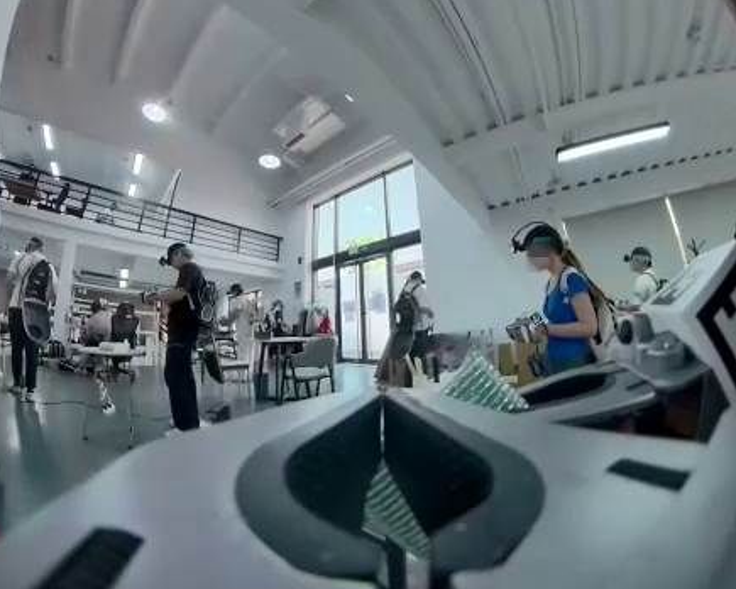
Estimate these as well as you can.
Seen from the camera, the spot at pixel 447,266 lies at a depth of 400 centimeters.
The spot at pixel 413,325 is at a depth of 271 centimeters.
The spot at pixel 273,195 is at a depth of 649 centimeters.
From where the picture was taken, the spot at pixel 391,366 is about 388 centimeters away.
